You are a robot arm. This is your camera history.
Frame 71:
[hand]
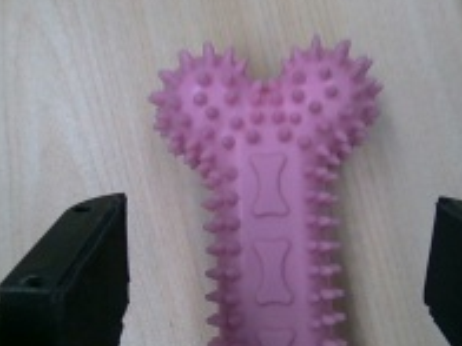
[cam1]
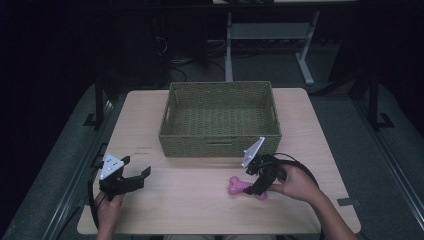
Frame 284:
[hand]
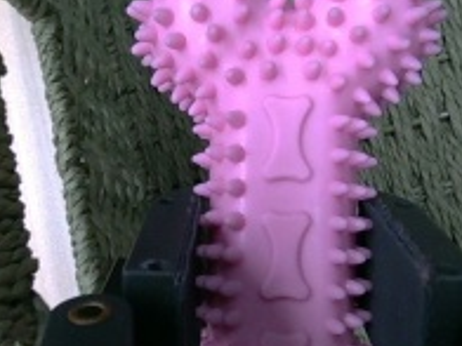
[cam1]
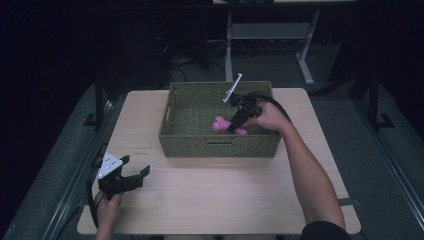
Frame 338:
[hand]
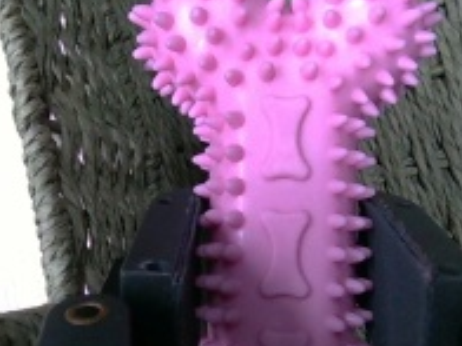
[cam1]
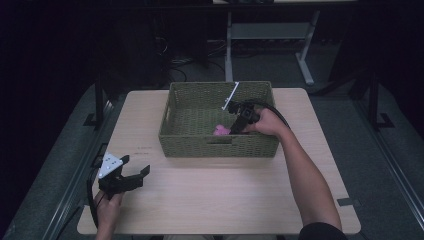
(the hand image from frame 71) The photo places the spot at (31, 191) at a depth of 15.8 centimeters.
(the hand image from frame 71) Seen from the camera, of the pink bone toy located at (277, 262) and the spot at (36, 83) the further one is the spot at (36, 83).
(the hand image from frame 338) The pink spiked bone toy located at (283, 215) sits 7.5 centimeters from the camera.
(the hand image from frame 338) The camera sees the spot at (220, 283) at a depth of 7.6 centimeters.
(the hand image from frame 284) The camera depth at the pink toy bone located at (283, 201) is 7.6 centimeters.
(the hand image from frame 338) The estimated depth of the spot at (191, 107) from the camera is 8.3 centimeters.
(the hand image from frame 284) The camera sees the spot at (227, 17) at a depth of 7.9 centimeters.
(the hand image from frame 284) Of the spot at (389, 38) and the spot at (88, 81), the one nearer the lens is the spot at (389, 38).
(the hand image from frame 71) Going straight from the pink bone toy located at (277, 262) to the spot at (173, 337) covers 4.7 centimeters.
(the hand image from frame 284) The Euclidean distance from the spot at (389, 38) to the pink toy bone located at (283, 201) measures 2.9 centimeters.
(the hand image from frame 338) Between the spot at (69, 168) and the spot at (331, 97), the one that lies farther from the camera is the spot at (69, 168).
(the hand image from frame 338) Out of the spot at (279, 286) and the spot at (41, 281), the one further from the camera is the spot at (41, 281).
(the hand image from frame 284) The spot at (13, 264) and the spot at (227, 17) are 5.7 centimeters apart.
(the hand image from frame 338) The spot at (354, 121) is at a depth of 7.8 centimeters.
